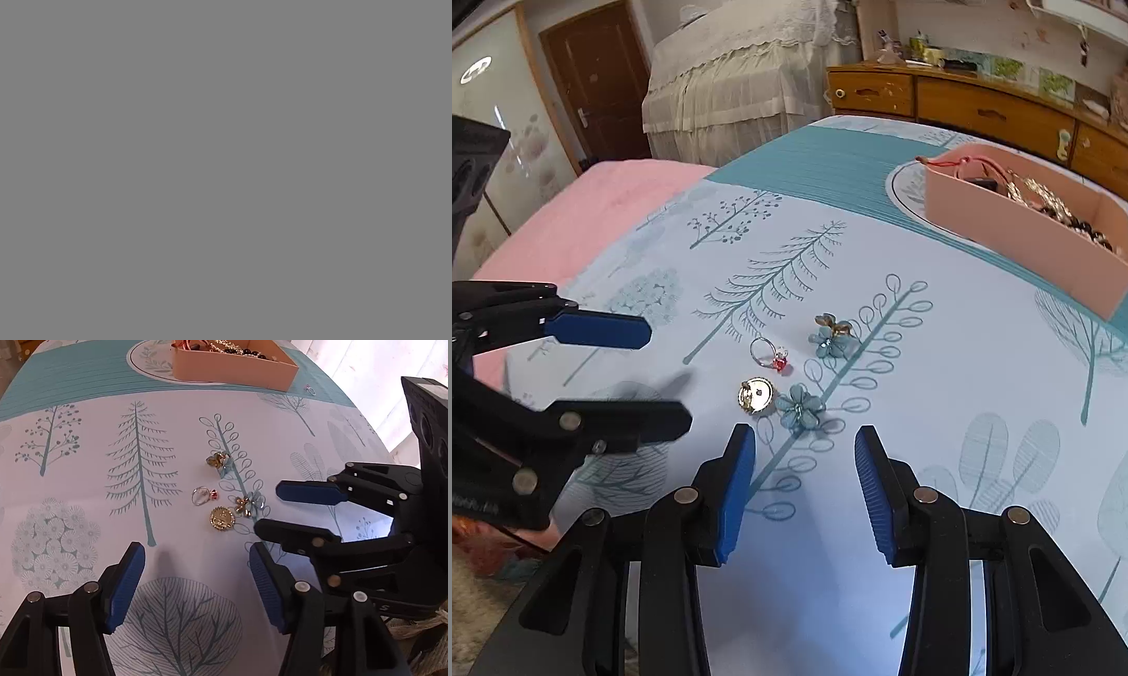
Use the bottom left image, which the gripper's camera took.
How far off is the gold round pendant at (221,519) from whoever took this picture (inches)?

Roughly 6.2 in.

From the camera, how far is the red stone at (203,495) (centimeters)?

Roughly 17.0 cm.

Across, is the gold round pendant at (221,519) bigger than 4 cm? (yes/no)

No.

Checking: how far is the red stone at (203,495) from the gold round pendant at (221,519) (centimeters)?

Roughly 2.5 cm.

